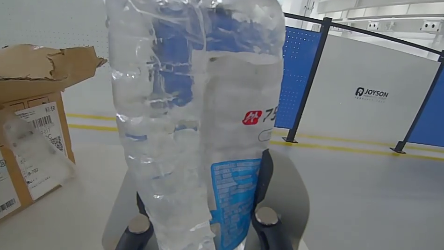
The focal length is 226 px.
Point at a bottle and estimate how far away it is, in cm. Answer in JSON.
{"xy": [194, 65], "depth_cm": 7.1}
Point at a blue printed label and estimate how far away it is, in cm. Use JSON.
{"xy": [233, 191], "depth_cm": 9.4}
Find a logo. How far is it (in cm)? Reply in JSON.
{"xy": [371, 93], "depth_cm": 222.0}
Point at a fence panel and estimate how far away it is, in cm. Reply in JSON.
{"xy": [367, 65], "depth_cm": 208.1}
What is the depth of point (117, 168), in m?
0.439
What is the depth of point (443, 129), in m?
2.509
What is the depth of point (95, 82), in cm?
200.2
